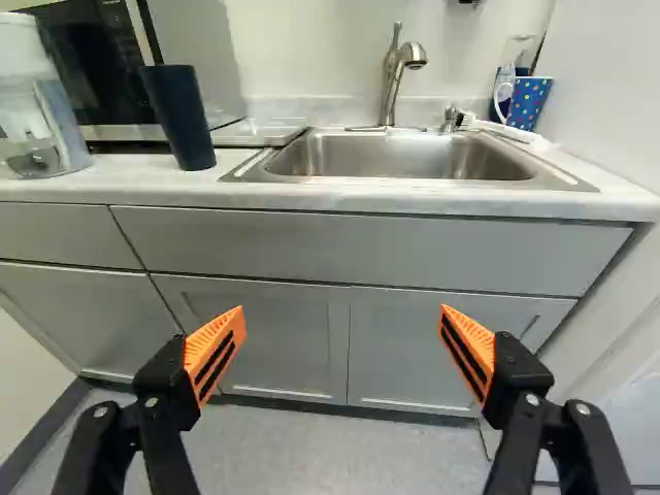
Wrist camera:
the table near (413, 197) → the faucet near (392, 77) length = 44.7 cm
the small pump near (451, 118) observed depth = 69.6 cm
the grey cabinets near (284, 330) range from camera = 56.5 cm
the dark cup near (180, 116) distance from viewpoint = 39.4 cm
